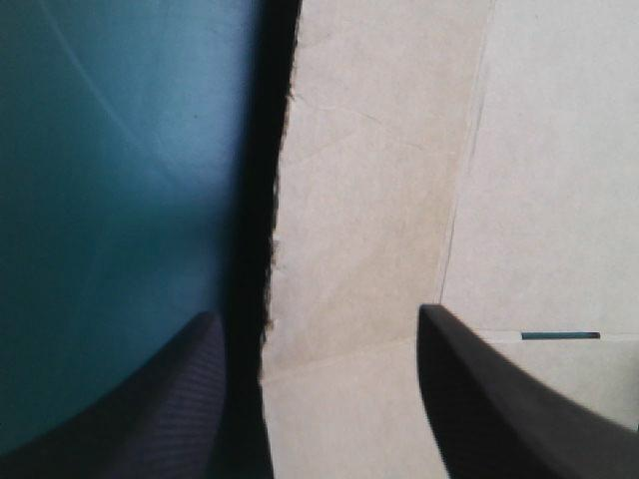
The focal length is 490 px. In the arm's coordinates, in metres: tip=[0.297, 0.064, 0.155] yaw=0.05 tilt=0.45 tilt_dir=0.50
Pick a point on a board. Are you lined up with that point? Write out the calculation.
Board: pixel (379, 200)
Going straight down, the gripper lands at: (241, 268)
Offset right in the image ≈ 0.060 m
Offset up in the image ≈ 0.021 m
Image right, in the arm's axes = (cos(yaw), sin(yaw)) = (cos(0.05), sin(0.05)) = (0.999, 0.050)
Image up, in the arm's axes = (-sin(yaw), cos(yaw)) = (-0.050, 0.999)
Move = offset right * image right + offset up * image up = 0.060 * (0.999, 0.050) + 0.021 * (-0.050, 0.999) = (0.059, 0.024) m
Target = tip + move = (0.297, 0.064) + (0.059, 0.024) = (0.356, 0.088) m
Distance to move = sqrt(0.059^2 + 0.024^2) = 0.064 m
Lined up (within 0.02 m)? 0.064 >= 0.02, so no
